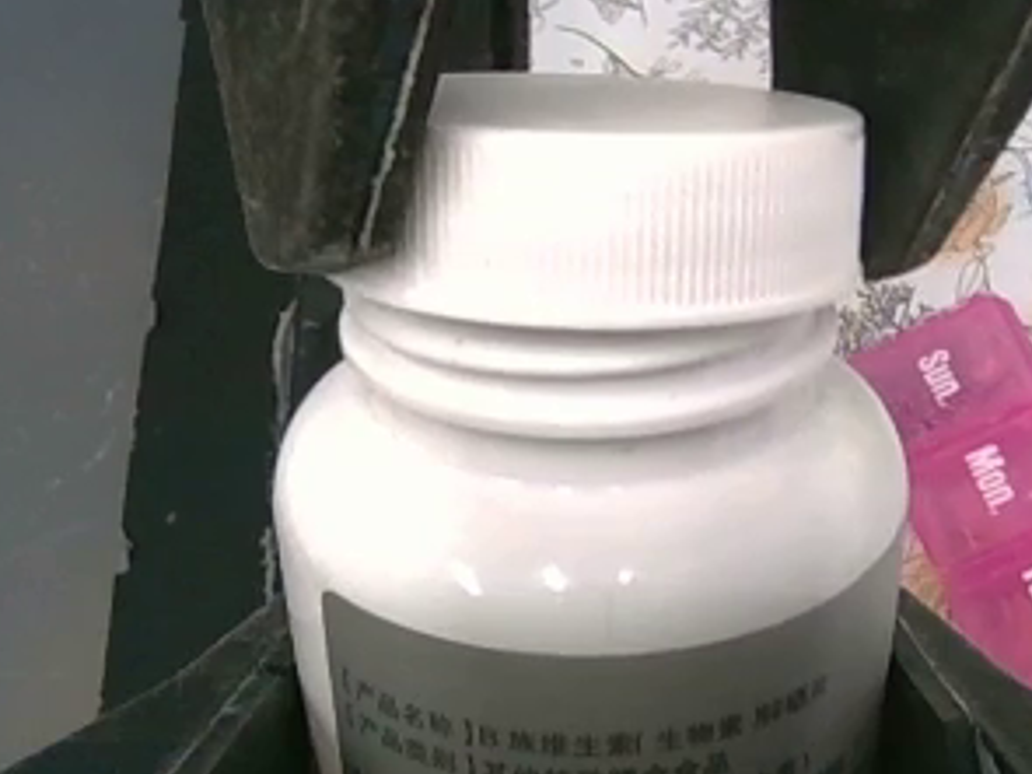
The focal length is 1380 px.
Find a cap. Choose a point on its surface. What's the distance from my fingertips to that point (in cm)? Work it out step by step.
Where the fingertips would meet: at (604, 602), depth ≈ 14.9 cm
Cap: at (582, 201), depth ≈ 8.3 cm
Ahead = object depth - fingertip depth = 8.3 - 14.9 = -6.6 cm
Right of the fingertips ≈ -0.1 cm
Down from the fingertips ≈ -3.3 cm
Total distance = √(ahead² + right² + down²) = √((-6.6)² + (-0.1)² + (-3.3)²) = 7.4 cm
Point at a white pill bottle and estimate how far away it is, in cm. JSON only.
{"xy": [589, 488], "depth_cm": 9.2}
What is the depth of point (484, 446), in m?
0.09
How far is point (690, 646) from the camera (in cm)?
9.2
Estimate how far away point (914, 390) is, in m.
0.30
